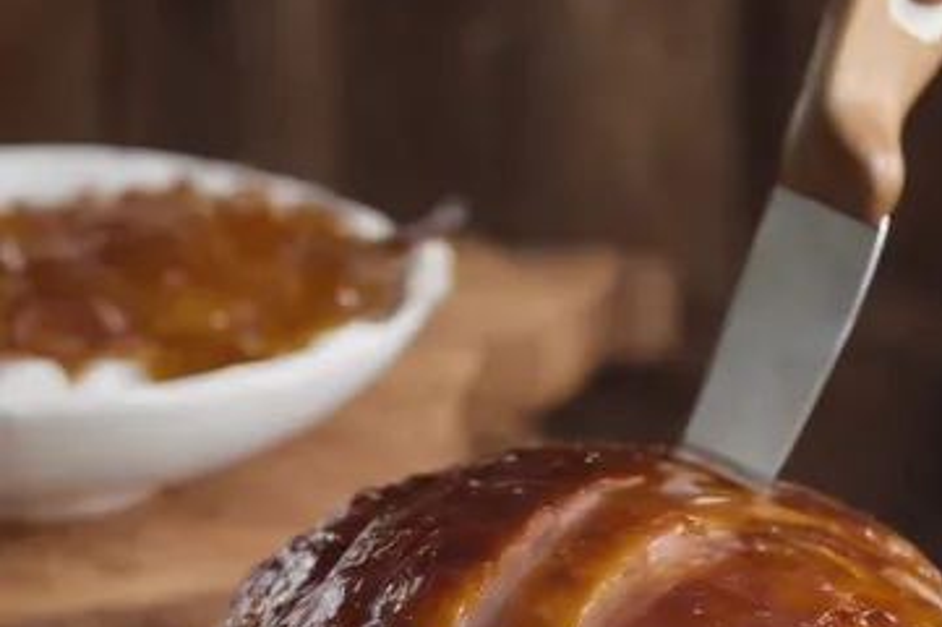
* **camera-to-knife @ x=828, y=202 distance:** 102.7 cm
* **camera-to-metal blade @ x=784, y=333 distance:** 103.4 cm
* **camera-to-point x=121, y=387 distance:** 132.6 cm
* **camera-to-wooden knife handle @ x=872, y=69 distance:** 103.6 cm
